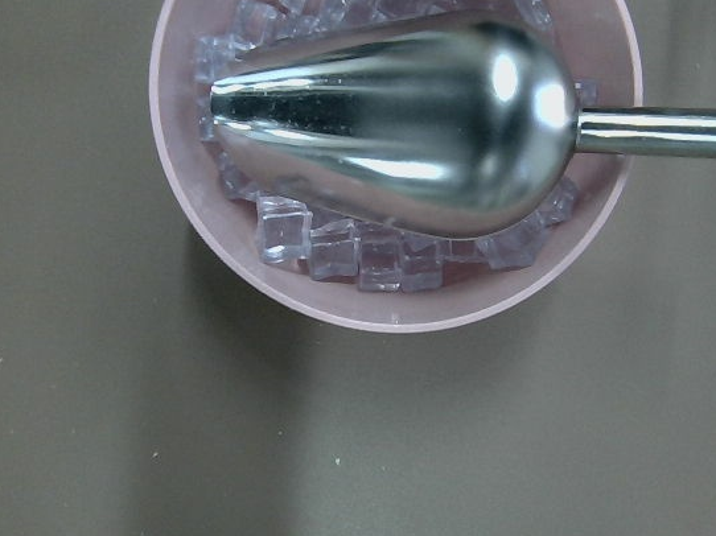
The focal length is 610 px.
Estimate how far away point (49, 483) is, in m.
0.330
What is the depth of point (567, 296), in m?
0.347
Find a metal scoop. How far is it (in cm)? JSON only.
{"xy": [394, 119], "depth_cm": 23.5}
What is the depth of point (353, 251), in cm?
29.0
